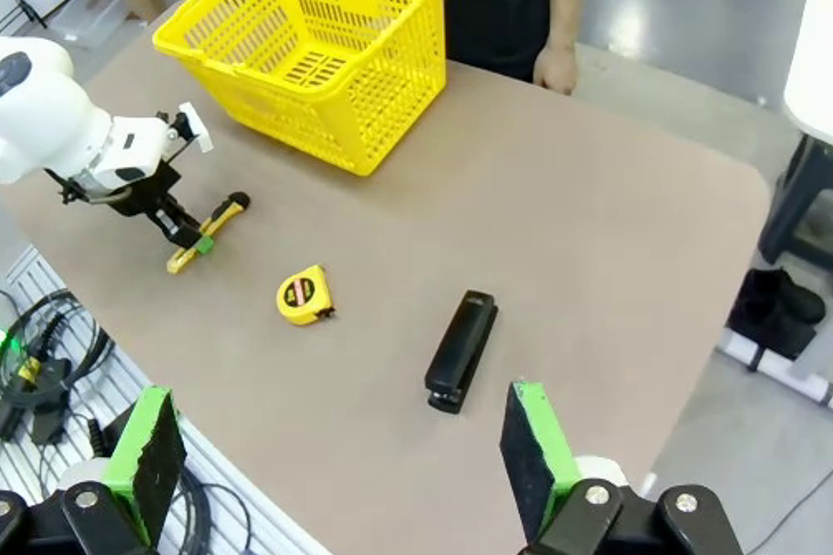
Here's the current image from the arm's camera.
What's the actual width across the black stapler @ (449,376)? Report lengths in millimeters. 38
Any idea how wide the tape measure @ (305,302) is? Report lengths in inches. 2.3
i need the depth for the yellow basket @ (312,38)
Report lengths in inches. 37.2
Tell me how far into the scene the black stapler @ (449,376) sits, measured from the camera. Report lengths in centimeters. 53.6
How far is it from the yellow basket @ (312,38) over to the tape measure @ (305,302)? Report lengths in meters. 0.476
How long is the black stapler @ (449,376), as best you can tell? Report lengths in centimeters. 11.9
